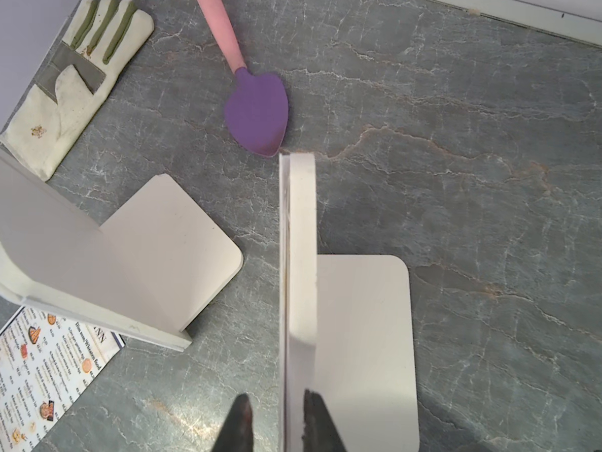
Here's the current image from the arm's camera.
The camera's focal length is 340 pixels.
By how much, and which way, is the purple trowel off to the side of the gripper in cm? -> It comes to 2.1 centimetres to the left.
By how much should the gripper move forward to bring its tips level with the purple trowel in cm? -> Around 31.2 centimetres to go.
